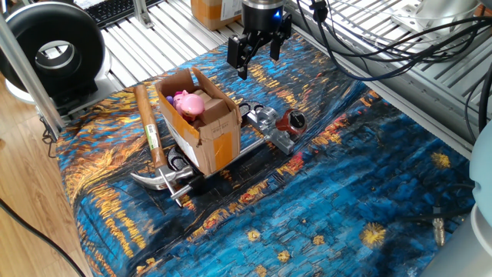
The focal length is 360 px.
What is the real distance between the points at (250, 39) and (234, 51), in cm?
3.8
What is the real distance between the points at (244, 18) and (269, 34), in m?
0.07
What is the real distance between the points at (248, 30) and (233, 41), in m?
0.03
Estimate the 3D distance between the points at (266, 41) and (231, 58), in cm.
7.7
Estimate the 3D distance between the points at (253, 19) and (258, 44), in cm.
5.7
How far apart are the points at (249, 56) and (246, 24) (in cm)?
6.4
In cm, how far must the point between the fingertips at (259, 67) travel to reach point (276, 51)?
4.8
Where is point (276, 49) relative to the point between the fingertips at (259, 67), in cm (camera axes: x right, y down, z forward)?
3.5, -3.6, -0.5
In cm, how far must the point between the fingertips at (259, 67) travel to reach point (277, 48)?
5.4
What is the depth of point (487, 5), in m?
0.36
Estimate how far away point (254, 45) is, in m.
0.67
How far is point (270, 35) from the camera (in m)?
0.67
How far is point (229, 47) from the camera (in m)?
0.66
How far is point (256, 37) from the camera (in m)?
0.66
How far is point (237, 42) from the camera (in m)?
0.64
